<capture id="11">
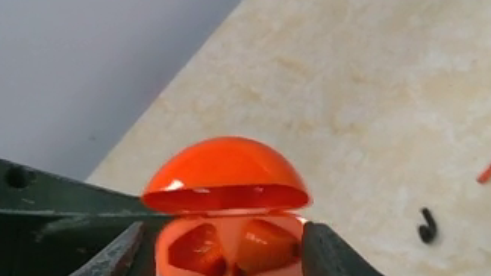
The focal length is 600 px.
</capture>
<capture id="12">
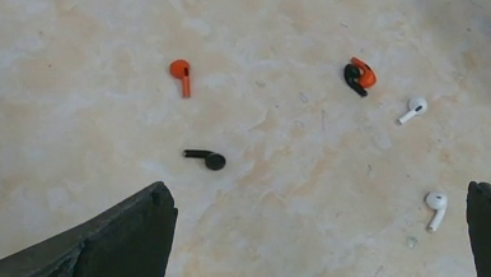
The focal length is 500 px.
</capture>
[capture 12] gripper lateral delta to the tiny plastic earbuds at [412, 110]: Right by 3.1 inches.
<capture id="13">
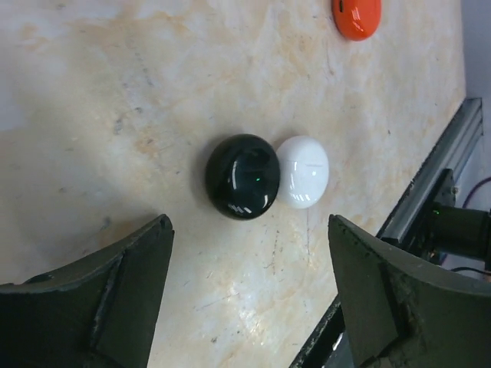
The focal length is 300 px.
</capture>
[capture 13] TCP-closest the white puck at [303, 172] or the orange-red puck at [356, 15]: The white puck.
